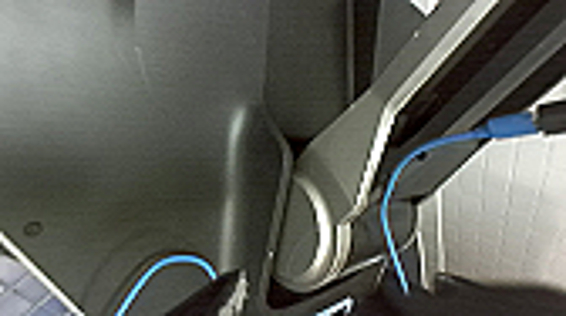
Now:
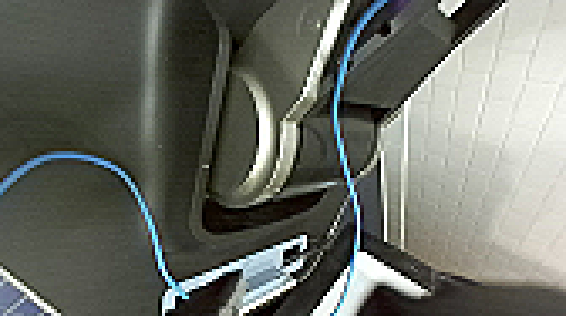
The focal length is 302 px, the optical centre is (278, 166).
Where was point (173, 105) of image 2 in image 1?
[245, 207]
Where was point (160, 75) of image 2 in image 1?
[235, 184]
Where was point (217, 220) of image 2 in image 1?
[277, 294]
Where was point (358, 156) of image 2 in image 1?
[400, 233]
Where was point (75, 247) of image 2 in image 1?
out of view
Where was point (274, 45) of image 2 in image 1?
[329, 161]
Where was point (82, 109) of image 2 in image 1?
[181, 219]
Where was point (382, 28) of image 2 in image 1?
[420, 155]
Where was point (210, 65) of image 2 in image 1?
[277, 177]
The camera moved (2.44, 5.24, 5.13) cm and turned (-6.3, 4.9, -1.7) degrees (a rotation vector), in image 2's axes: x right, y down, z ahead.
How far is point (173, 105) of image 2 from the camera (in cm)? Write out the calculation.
Match in image 1: (245, 207)
Lens distortion: small
Corrected for the turn = (245, 207) rotated by (6.3, -4.9, 1.7) degrees = (218, 172)
Disparity in y = 172 - 105 = 67 px
Pixels from centre = 172 - 166 = 6 px
Depth = (focal length * move down - pixels from centre * move ahead) / disparity = (302 * 5.24 - 6 * 5.13) / 67 = (1582.48 - 30.78) / 67 = 1551.7 / 67 = 23.2 cm
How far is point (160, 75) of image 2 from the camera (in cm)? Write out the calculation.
Match in image 1: (235, 184)
Lens distortion: small
Corrected for the turn = (235, 184) rotated by (6.3, -4.9, 1.7) degrees = (208, 149)
Disparity in y = 149 - 75 = 74 px
Pixels from centre = 149 - 166 = -17 px
Depth = (focal length * move down - pixels from centre * move ahead) / disparity = (302 * 5.24 - (-17) * 5.13) / 74 = (1582.48 - (-87.21)) / 74 = 1669.69 / 74 = 22.6 cm
